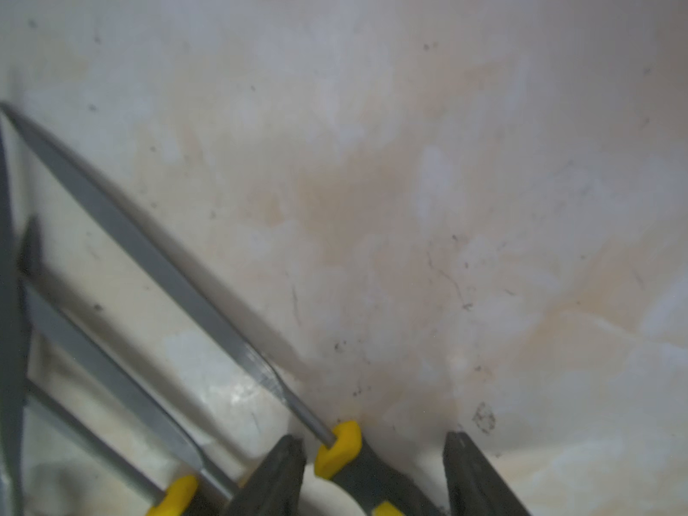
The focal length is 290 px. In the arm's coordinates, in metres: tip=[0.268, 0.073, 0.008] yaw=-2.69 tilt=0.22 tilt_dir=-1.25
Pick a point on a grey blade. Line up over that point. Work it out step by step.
Grey blade: at (67, 167)
Where the gripper would land: (377, 435)
Error right in the image ≈ -0.077 m
Error up in the image ≈ 0.077 m
Image right, in the arm's axes = (cos(yaw), sin(yaw)) = (cos(-2.69), sin(-2.69)) = (-0.900, -0.436)
Image up, in the arm's axes = (-sin(yaw), cos(yaw)) = (0.436, -0.900)
Move = error right × image right + error up × image up = -0.077 × (-0.900, -0.436) + 0.077 × (0.436, -0.900) = (0.103, -0.036) m
New position = tip + move = (0.268, 0.073) + (0.103, -0.036) = (0.371, 0.037) m
Distance to move = √(0.103² + (-0.036)²) = 0.109 m
Lined up to begin with (within 0.02 m)? 0.109 ≥ 0.02, so no
